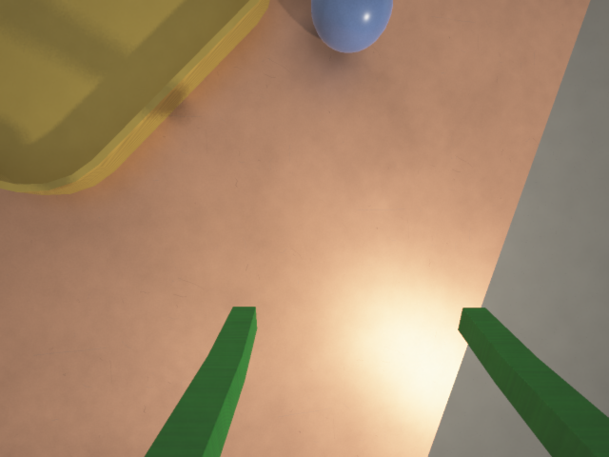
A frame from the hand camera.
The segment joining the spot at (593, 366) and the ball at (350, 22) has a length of 196.5cm.
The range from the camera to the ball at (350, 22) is 18.1cm.
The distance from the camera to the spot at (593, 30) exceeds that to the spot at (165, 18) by 114.5cm.
